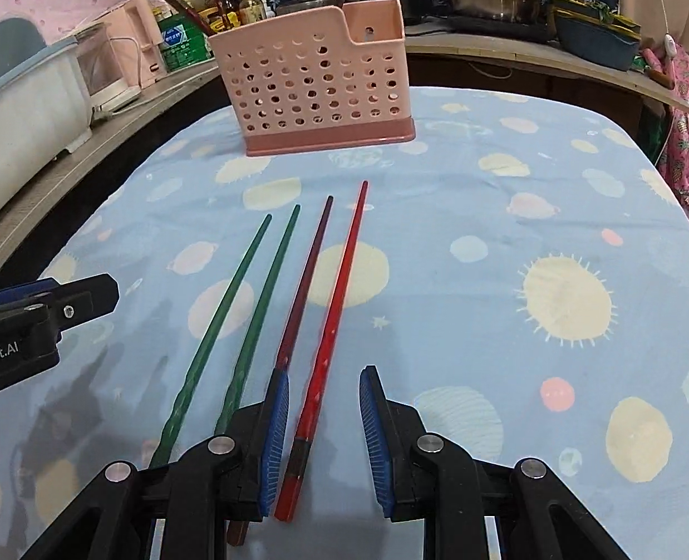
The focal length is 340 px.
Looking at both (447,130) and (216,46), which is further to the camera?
(447,130)

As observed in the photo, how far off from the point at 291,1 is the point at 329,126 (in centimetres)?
77.2

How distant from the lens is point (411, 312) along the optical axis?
18.7cm

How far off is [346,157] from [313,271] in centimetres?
14.9

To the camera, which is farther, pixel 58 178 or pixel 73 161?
pixel 73 161

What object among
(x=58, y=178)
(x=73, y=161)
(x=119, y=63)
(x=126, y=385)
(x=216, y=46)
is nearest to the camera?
(x=126, y=385)

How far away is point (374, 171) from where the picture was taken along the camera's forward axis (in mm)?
288

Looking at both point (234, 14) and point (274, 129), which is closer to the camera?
point (274, 129)

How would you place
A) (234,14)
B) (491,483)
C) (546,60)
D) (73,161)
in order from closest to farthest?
(491,483)
(73,161)
(546,60)
(234,14)

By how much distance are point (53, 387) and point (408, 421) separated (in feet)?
0.852

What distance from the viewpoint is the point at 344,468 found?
13.6cm

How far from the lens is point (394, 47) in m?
0.257

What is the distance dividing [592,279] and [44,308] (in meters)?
0.272

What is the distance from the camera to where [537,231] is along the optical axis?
0.697 feet

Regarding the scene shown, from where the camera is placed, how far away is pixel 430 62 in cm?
61.8

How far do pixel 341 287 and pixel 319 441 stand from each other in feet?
0.301

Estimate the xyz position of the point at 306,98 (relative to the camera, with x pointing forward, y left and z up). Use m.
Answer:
(0.301, 0.034, 0.177)

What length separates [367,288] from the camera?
0.203 metres

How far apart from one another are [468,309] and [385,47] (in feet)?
0.781

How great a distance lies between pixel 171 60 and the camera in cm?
67.7

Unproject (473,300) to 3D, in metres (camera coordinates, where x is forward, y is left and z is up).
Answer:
(0.185, -0.073, -0.011)

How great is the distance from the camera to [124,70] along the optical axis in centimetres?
55.1

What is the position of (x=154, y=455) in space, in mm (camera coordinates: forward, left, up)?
(146, 100, -93)
